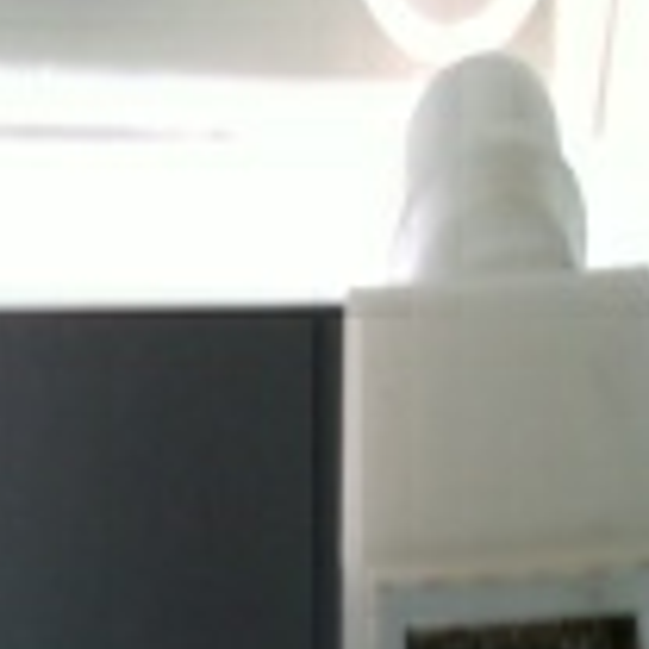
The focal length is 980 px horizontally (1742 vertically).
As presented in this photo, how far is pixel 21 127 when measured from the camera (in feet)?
0.534

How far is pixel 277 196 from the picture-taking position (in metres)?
0.167

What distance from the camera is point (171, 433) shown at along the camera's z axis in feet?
0.762

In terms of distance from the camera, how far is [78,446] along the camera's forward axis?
234 mm

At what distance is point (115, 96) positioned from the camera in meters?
0.161

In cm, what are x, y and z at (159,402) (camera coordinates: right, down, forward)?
(-3.7, 1.0, 22.9)

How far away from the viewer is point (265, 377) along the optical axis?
0.226m

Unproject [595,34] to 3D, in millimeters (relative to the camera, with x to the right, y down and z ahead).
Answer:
(43, -26, 155)

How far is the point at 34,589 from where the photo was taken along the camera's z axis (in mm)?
253

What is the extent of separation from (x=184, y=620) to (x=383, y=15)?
0.134m

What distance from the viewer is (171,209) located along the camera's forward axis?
168 millimetres

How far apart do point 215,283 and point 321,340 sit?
5.3cm

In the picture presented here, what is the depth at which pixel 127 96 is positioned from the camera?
161mm

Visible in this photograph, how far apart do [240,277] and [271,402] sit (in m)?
0.059

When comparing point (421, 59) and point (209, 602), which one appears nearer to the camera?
point (421, 59)

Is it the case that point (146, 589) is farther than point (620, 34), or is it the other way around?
point (146, 589)

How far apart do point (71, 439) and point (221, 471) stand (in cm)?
3.3

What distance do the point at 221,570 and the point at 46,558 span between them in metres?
0.041

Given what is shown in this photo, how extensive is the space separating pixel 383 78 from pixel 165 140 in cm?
3.5

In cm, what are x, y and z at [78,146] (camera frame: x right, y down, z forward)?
(-3.8, -1.5, 16.4)

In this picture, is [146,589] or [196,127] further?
[146,589]
